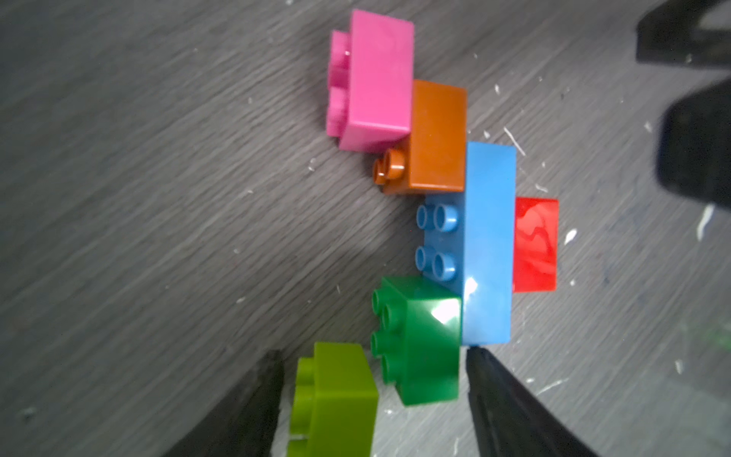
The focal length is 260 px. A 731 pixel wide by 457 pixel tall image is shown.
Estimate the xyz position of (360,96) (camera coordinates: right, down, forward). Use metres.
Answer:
(-0.003, -0.034, 0.075)

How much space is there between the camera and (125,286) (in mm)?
85

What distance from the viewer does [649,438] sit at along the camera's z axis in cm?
14.7

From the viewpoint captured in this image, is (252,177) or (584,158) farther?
(584,158)

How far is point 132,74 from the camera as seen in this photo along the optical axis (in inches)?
3.36

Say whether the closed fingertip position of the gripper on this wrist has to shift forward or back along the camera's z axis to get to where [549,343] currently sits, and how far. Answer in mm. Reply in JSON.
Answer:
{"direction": "forward", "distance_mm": 33}

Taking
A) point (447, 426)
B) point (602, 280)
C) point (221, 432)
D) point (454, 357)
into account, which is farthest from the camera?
point (602, 280)

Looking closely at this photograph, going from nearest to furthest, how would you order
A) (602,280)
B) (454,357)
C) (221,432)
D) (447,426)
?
(221,432)
(454,357)
(447,426)
(602,280)

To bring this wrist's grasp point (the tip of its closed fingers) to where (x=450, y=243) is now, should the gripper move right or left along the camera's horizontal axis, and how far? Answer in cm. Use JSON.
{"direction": "right", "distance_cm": 2.7}

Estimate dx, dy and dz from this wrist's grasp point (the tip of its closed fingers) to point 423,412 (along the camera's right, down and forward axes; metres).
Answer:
(0.022, 0.028, 0.017)

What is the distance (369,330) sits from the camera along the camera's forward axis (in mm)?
106

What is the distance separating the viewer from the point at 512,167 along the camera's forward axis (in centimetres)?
8.7

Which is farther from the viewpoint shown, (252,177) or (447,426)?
(447,426)

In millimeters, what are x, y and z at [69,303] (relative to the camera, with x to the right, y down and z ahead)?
(-97, 25, 81)

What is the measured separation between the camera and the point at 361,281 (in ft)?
0.344

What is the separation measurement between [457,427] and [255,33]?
17.5 centimetres

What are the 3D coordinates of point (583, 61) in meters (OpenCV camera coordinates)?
(0.110, -0.078, 0.133)

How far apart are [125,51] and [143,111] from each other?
1.9 centimetres

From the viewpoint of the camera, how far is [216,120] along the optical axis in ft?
0.300

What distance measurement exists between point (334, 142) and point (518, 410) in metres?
0.098

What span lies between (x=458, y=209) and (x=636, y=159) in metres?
0.135

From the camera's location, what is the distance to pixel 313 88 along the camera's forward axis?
0.327 ft

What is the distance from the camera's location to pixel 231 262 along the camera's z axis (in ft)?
0.305

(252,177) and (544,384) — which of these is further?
(544,384)

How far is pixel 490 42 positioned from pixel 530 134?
0.045 meters

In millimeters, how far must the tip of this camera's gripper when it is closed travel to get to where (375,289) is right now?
26

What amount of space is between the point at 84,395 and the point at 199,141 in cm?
8.5
